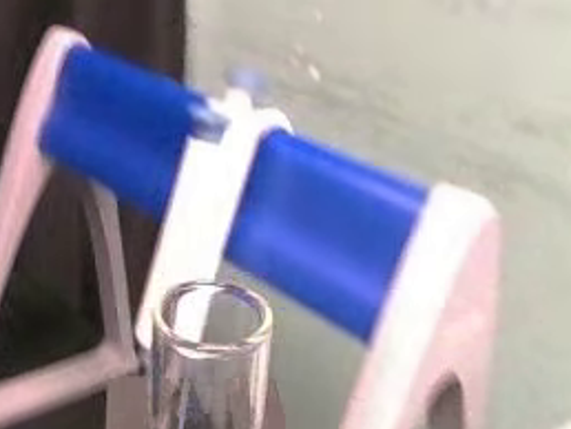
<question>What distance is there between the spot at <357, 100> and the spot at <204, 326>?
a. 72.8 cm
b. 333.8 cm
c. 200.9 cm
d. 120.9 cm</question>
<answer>a</answer>
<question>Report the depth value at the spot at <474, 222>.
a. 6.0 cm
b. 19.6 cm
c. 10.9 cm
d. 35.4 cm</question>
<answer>d</answer>
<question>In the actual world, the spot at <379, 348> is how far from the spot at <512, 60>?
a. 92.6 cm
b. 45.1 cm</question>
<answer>b</answer>
